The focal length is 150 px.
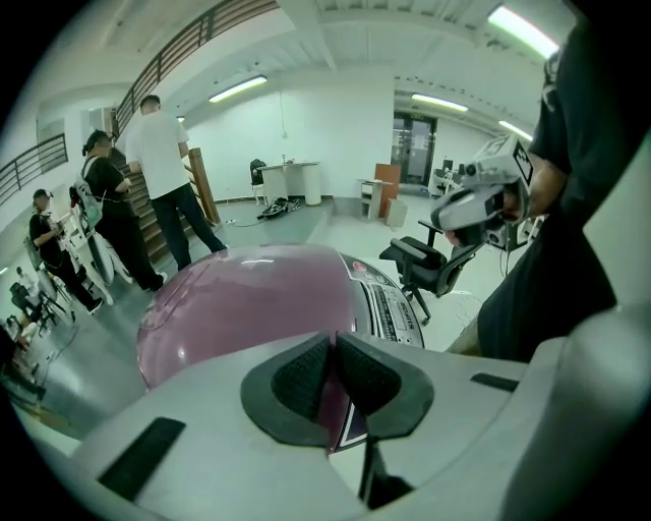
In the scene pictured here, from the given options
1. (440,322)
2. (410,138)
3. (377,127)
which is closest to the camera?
(440,322)

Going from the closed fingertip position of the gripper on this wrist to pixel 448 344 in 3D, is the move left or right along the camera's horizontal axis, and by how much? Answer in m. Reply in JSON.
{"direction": "right", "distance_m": 0.916}

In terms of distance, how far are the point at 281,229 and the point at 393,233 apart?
5.534 feet

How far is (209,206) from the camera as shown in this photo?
2.025 meters

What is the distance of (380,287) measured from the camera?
17.6 cm

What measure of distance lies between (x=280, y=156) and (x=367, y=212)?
2.012 metres

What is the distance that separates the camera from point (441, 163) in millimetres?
3598

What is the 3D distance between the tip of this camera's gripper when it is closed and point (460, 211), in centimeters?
18.3

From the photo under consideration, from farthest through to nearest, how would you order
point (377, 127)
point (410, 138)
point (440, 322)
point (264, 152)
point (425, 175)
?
1. point (425, 175)
2. point (410, 138)
3. point (264, 152)
4. point (377, 127)
5. point (440, 322)

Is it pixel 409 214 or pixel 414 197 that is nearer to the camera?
pixel 409 214

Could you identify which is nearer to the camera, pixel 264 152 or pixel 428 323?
pixel 428 323

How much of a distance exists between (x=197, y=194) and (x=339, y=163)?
8.239ft

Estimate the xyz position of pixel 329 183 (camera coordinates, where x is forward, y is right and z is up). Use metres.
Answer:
(2.797, -0.012, 1.453)

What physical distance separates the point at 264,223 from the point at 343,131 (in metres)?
2.060

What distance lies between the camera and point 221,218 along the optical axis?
2.428m

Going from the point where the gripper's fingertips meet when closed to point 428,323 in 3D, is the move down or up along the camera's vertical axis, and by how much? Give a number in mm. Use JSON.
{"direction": "down", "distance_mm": 485}

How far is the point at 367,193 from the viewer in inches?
95.34

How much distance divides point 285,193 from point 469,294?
320.4 centimetres

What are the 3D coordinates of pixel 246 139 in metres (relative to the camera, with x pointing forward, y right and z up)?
(2.417, -1.681, 2.405)

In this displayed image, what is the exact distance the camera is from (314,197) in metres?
2.627

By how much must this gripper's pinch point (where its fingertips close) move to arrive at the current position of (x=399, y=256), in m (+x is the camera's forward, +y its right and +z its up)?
(0.997, 0.521, 0.065)

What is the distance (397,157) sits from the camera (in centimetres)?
411.0

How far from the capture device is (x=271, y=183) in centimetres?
251.4

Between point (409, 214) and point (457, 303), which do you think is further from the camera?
point (409, 214)

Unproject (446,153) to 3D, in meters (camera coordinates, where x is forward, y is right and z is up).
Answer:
(3.386, 3.490, 3.167)

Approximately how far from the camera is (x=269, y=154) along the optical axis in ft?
8.434

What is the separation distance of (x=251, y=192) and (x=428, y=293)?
12.271 ft
